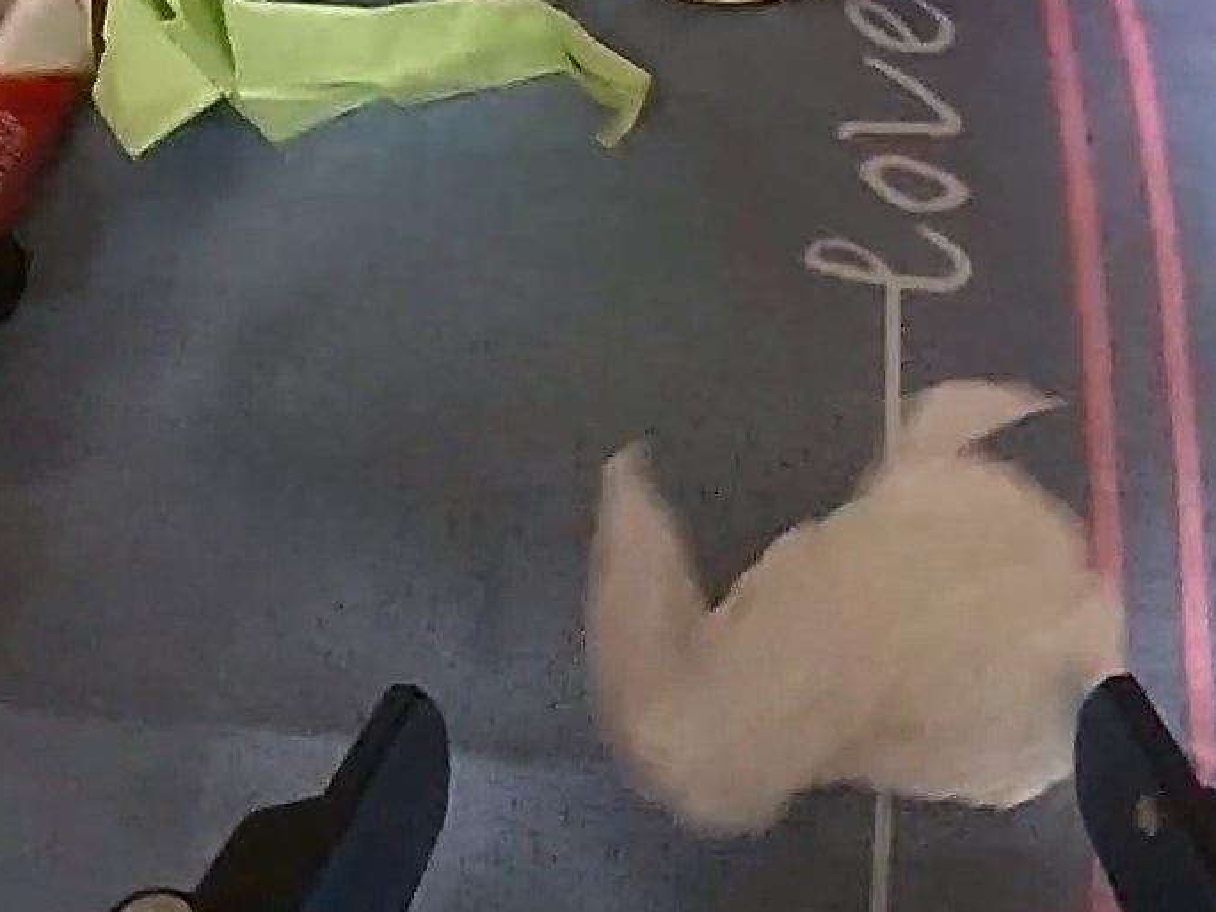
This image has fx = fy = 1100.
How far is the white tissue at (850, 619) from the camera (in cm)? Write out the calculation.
Physical size: about 7.2 cm
Edges: (590, 672), (1095, 570)
Size in pixels = sqrt((1095 - 590)^2 + (672 - 570)^2) = 515 px
Depth = focal length * physical size / size in pixels = 1100 * 7.2 / 515 = 15.4 cm
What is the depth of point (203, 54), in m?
0.172
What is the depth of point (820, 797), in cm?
14.0
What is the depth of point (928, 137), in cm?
18.1
